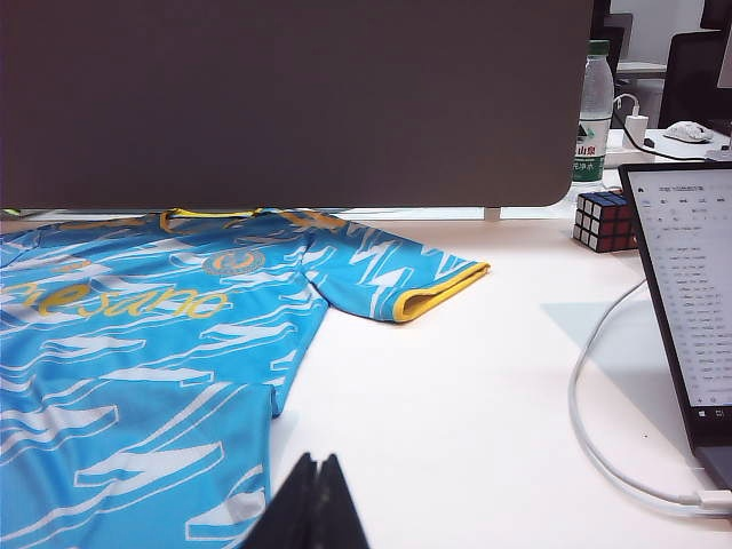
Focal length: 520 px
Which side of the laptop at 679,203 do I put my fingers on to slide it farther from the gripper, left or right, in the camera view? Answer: left
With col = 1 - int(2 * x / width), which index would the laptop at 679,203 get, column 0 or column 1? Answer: column 0
